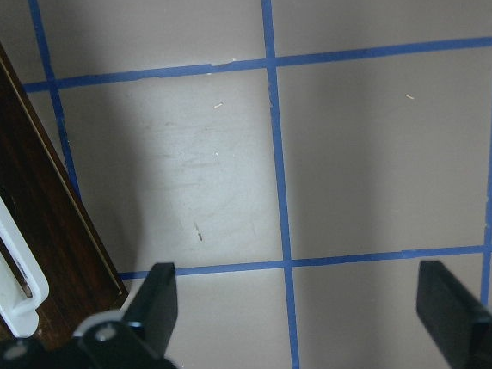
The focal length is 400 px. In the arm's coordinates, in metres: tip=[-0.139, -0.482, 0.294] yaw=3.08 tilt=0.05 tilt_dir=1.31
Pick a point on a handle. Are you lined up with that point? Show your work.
Handle: pixel (16, 308)
Going straight down, the gripper lands at: (286, 142)
Gap right in the image ~ -0.215 m
Gap up in the image ~ -0.100 m
Image right, in the arm's axes = (cos(yaw), sin(yaw)) = (cos(3.08), sin(3.08)) = (-0.998, 0.062)
Image up, in the arm's axes = (-sin(yaw), cos(yaw)) = (-0.062, -0.998)
Move = gap right * image right + gap up * image up = -0.215 * (-0.998, 0.062) + (-0.100) * (-0.062, -0.998) = (0.221, 0.086) m
New position = tip + move = (-0.139, -0.482) + (0.221, 0.086) = (0.082, -0.396) m
Distance to move = sqrt(0.221**2 + 0.086**2) = 0.237 m
Lined up (within 0.02 m)? 0.237 >= 0.02, so no
